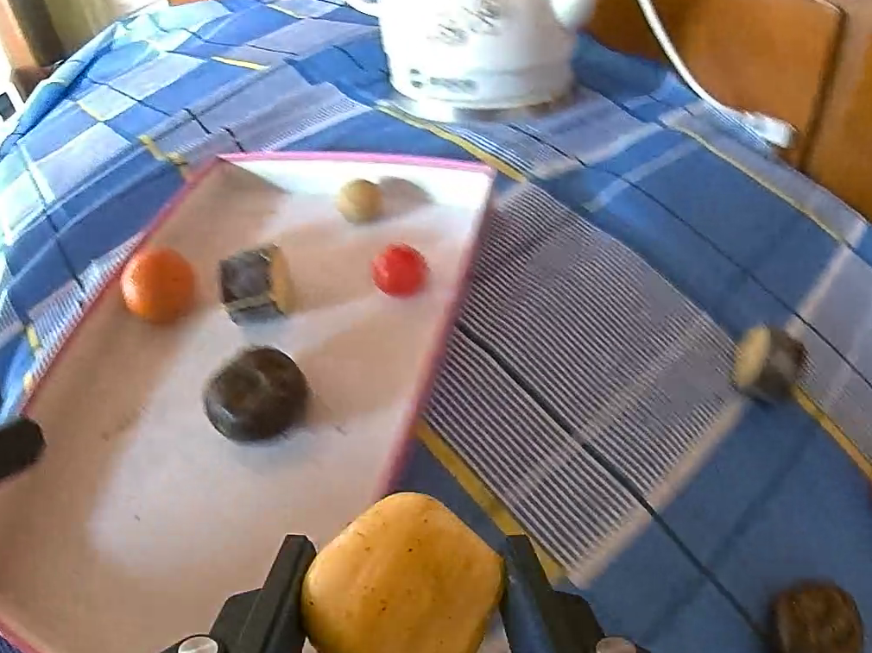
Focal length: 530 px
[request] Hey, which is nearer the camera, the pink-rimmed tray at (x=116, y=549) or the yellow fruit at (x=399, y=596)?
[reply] the yellow fruit
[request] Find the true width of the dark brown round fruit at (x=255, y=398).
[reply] roughly 4.2 cm
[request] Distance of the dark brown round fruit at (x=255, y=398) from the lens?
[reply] roughly 20.3 cm
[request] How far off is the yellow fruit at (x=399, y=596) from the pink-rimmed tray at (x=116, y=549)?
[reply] roughly 16.6 cm
